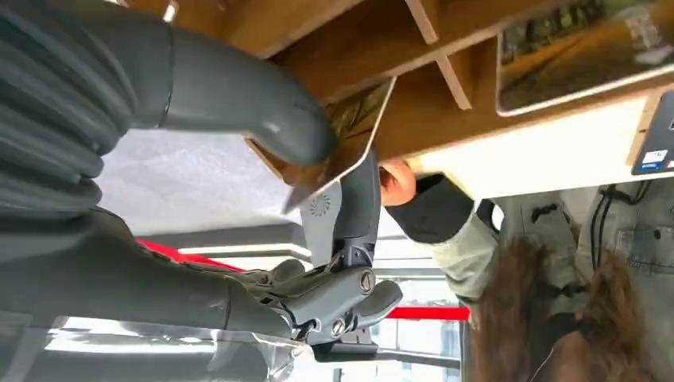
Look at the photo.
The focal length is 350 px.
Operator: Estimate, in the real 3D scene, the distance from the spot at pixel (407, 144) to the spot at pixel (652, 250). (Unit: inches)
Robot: 25.1 inches.
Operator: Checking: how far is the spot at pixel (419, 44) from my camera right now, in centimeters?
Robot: 11.0 centimeters.
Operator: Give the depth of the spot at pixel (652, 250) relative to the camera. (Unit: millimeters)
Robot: 544 millimeters.
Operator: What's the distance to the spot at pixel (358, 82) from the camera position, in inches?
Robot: 4.9 inches.
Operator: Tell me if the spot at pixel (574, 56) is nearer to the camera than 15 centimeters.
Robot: Yes.
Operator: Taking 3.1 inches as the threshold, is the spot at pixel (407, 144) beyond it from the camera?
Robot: Yes.
